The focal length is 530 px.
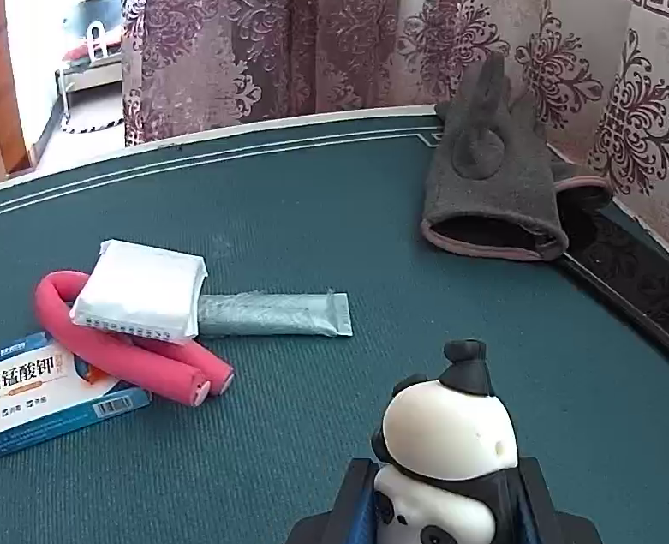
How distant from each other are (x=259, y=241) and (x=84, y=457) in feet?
0.541

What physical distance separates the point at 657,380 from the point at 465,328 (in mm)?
108

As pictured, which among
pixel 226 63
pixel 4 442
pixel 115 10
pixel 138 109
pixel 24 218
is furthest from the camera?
pixel 115 10

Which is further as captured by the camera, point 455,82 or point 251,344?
point 455,82

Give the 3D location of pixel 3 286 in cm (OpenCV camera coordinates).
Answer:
(-21.4, 0.2, 29.0)

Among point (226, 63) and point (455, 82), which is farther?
point (455, 82)

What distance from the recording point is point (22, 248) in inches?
12.56

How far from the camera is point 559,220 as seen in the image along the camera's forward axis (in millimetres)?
330

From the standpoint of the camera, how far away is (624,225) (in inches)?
13.63

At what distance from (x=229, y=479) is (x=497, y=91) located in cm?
28.8

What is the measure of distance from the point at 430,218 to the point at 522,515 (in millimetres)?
230

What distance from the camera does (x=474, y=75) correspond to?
0.400m

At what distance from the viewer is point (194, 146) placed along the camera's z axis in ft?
1.382

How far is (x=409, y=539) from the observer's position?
0.319 ft

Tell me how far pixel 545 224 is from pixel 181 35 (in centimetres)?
34.0

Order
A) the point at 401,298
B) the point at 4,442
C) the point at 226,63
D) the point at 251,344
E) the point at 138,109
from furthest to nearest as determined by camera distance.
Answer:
the point at 138,109, the point at 226,63, the point at 401,298, the point at 251,344, the point at 4,442

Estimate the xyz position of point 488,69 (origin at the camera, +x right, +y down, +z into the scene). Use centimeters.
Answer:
(9.8, -14.0, 32.9)

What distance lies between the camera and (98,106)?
114.04 inches

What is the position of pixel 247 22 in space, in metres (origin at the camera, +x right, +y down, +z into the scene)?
(-0.086, -0.220, 0.429)

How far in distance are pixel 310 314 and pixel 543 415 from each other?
123mm

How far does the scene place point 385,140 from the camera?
1.418 ft

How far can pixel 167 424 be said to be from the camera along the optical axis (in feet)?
0.719

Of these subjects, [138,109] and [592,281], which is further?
[138,109]
